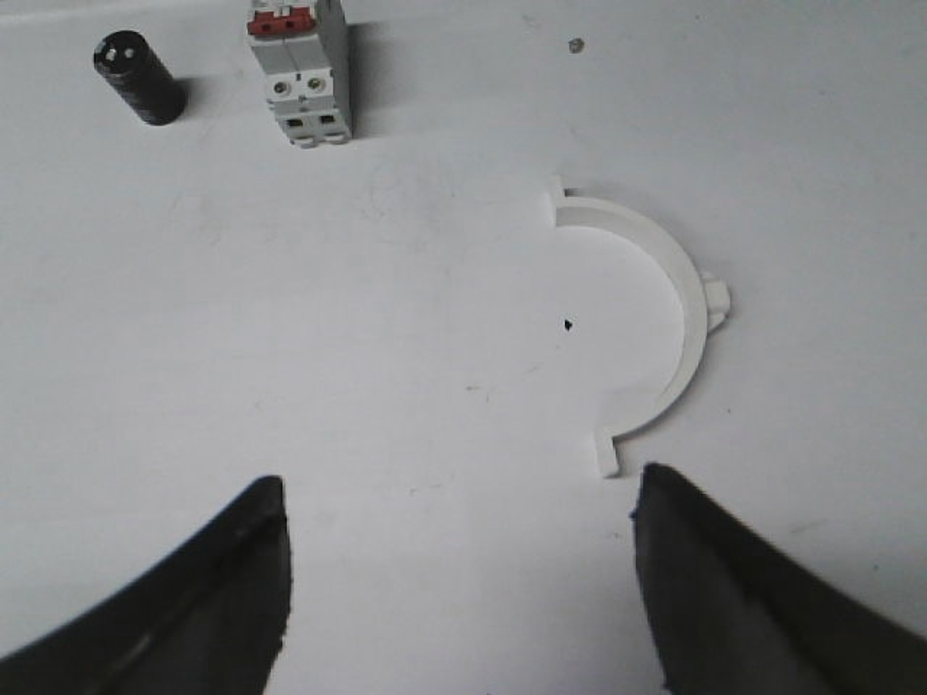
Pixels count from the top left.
Check whether the width of the cylinder is under 3 in.
(A) Yes (B) No
(A) Yes

